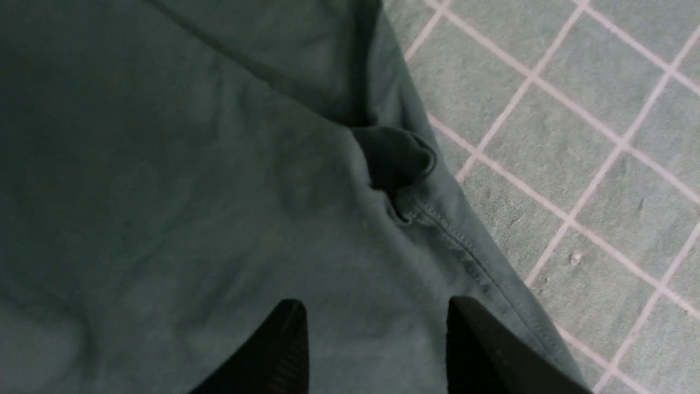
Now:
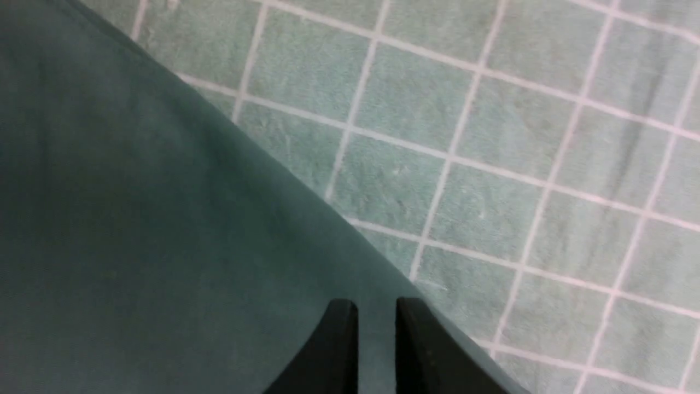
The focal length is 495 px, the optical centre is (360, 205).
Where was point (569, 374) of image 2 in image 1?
out of view
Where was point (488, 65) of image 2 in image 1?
out of view
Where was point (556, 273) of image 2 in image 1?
out of view
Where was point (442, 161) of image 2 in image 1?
out of view
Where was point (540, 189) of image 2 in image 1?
out of view
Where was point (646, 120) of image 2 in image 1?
out of view
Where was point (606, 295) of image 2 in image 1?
out of view
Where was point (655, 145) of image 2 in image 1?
out of view
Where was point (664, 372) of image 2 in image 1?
out of view
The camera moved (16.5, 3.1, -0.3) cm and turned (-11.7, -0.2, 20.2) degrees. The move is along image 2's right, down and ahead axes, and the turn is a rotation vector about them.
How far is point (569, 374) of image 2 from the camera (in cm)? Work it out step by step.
Match in image 1: out of view, so can't triangulate
Estimated depth ≈ 24.2 cm
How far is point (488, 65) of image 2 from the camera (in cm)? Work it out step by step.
Match in image 1: out of view, so can't triangulate
Estimated depth ≈ 21.7 cm
